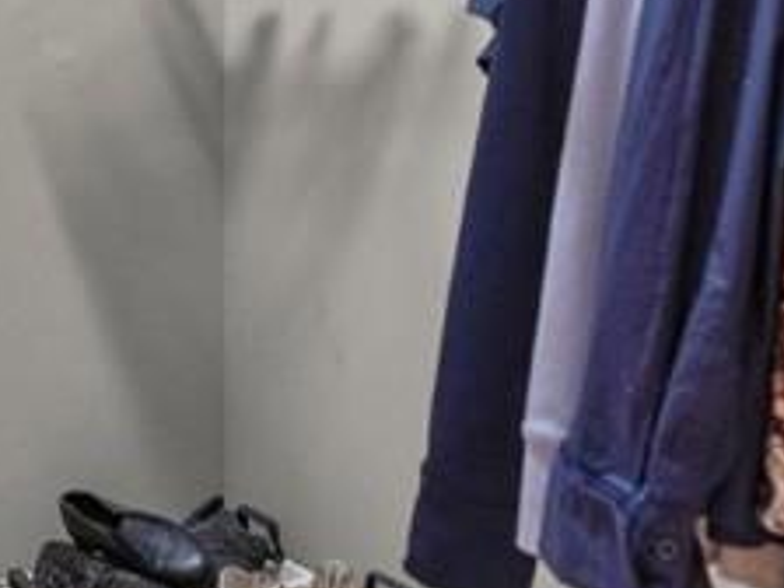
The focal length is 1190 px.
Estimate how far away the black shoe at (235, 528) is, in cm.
187.7
